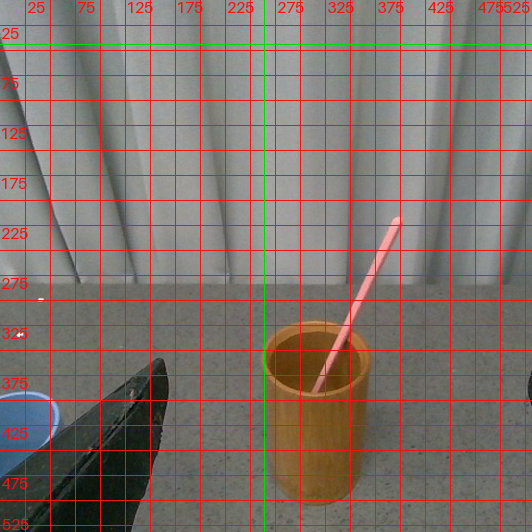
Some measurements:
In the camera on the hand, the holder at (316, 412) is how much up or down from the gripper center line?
6.4 inches down.
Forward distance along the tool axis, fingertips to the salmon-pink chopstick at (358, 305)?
Approx. 8.0 inches.
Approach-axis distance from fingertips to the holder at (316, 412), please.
Approx. 5.3 inches.
